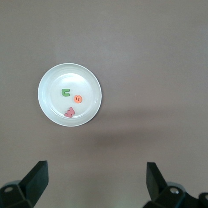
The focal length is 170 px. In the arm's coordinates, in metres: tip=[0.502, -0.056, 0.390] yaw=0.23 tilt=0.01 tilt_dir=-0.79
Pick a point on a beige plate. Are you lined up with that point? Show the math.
Beige plate: pixel (57, 108)
Spot straight below the gripper: (104, 108)
Gap right in the image: about -0.154 m
Gap up in the image: about 0.001 m
Image right, in the arm's axes = (cos(yaw), sin(yaw)) = (cos(0.23), sin(0.23)) = (0.974, 0.228)
Image up, in the arm's axes = (-sin(yaw), cos(yaw)) = (-0.228, 0.974)
Move = gap right * image right + gap up * image up = -0.154 * (0.974, 0.228) + 0.001 * (-0.228, 0.974) = (-0.150, -0.034) m
Goal = tip + move = (0.502, -0.056) + (-0.150, -0.034) = (0.352, -0.090) m
Distance to move = sqrt((-0.150)^2 + (-0.034)^2) = 0.154 m
Lined up (within 0.02 m)? 0.154 >= 0.02, so no
